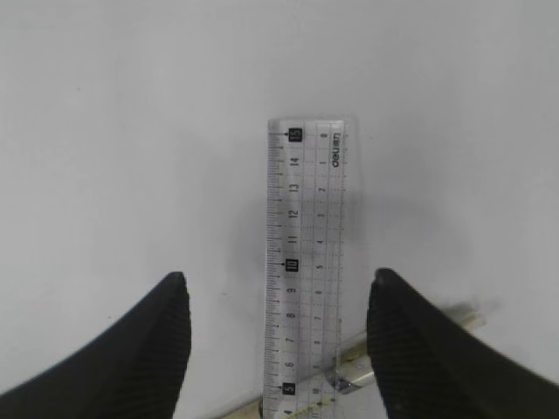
[request] In terms of distance from the camera, does the surface at column 158, row 341 exceed the surface at column 38, row 284? True or false?
[reply] False.
[request] How far away does the surface at column 148, row 44 sit from the point where this was shot (centimeters)? No need to be exact. Leave out the unit.
[reply] 16
[request] Looking at this photo, what's the depth of the surface at column 396, row 406 (centimeters)? No need to be exact. Leave out the unit.
[reply] 10
[request] Between the surface at column 488, row 110 and the surface at column 38, row 284, what's the distance (centimeters)? No need to be exact. Leave out the unit.
[reply] 19
[request] Depth estimate for the surface at column 45, row 377, please. Give it in centimeters. No need to be exact. Leave out the unit.
[reply] 7
